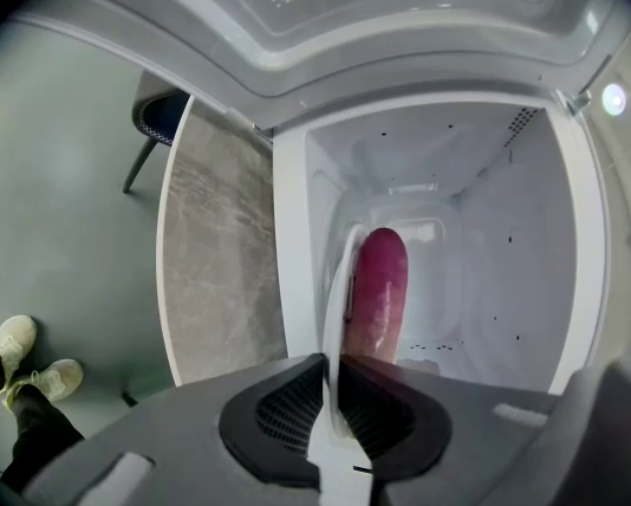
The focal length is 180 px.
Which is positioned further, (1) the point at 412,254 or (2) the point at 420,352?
(1) the point at 412,254

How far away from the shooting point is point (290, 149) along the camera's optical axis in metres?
0.129

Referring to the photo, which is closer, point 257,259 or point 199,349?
point 199,349

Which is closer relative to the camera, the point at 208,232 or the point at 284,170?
the point at 208,232

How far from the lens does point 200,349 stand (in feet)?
0.301

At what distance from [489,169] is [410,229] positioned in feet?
0.624

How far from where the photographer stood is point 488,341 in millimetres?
172

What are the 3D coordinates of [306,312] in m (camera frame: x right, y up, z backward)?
(-0.007, -0.042, -0.123)

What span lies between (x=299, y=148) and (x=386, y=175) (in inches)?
6.85

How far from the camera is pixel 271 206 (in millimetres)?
161

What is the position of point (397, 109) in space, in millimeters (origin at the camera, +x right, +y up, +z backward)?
(52, 98, -96)

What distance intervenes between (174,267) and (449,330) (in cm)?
41.8

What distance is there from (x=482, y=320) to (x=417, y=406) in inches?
10.85

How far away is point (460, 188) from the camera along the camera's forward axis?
23.4 cm

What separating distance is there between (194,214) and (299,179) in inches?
2.89

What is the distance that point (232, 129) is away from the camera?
0.120 m

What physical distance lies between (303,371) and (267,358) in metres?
0.069

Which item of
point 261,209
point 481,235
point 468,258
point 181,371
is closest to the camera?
point 181,371

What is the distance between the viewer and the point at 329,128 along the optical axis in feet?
0.395

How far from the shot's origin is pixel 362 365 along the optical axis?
0.270 feet

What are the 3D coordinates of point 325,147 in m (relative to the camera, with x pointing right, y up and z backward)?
(0.007, 0.091, -0.144)

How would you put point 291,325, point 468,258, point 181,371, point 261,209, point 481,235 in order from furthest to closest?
point 468,258 → point 481,235 → point 261,209 → point 291,325 → point 181,371

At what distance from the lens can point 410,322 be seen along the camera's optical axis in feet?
1.053
